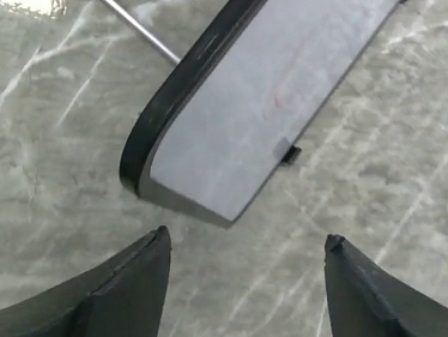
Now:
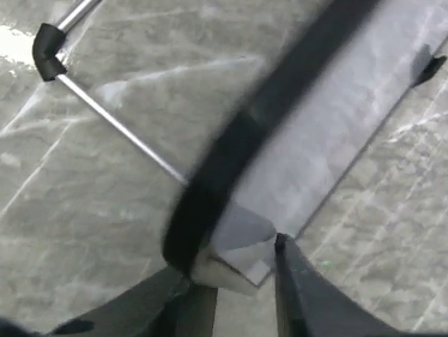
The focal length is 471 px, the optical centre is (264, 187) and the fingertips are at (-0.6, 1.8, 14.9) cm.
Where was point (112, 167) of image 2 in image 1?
[147, 78]
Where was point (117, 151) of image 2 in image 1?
[151, 64]
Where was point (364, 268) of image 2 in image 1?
[361, 164]
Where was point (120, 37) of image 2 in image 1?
out of view
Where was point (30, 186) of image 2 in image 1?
[83, 95]
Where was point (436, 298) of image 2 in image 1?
[424, 191]
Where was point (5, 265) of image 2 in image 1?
[68, 161]
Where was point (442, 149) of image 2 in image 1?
[429, 59]
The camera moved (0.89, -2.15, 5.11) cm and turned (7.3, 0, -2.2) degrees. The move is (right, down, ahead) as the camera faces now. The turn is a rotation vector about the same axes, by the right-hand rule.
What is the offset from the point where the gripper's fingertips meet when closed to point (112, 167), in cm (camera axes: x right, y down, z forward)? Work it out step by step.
In image 1: (147, 78)
Lens distortion: small
Without the rotation = (147, 78) rotated by (-7.3, 0, 2.2) degrees = (153, 135)
Shift in x = 153 - 112 = 41 px
Pixels from centre = 153 - 264 = -111 px
Depth = (focal length * move right - pixels from centre * move ahead) / shift = (471 * 0.89 - (-111) * 5.11) / 41 = (419.19 - (-567.21)) / 41 = 986.4 / 41 = 24.1 cm
Right of the camera = (x - centre x) * depth / focal length = (112 - 264) * 24.1 / 471 = -7.8 cm
Down from the camera = (y - centre y) * depth / focal length = (167 - 187) * 24.1 / 471 = -1.0 cm
From the fingertips = (right, down, depth) - fingertips = (-7.8, -1.0, 24.1) - (-0.6, 1.8, 14.9) = (-7.2, -2.8, 9.2) cm
Would the fingertips close on that exact spot? no
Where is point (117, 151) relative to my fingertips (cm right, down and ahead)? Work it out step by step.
In image 1: (151, 64)
Lens distortion: small
Without the rotation = (151, 64) rotated by (-7.3, 0, 2.2) degrees = (157, 122)
Shift in x = 157 - 117 = 40 px
Pixels from centre = 157 - 264 = -107 px
Depth = (focal length * move right - pixels from centre * move ahead) / shift = (471 * 0.89 - (-107) * 5.11) / 40 = (419.19 - (-546.77)) / 40 = 965.96 / 40 = 24.1 cm
Right of the camera = (x - centre x) * depth / focal length = (117 - 264) * 24.1 / 471 = -7.5 cm
Down from the camera = (y - centre y) * depth / focal length = (151 - 187) * 24.1 / 471 = -1.8 cm
From the fingertips = (right, down, depth) - fingertips = (-7.5, -1.8, 24.1) - (-0.6, 1.8, 14.9) = (-6.9, -3.6, 9.2) cm
Would the fingertips close on that exact spot? no
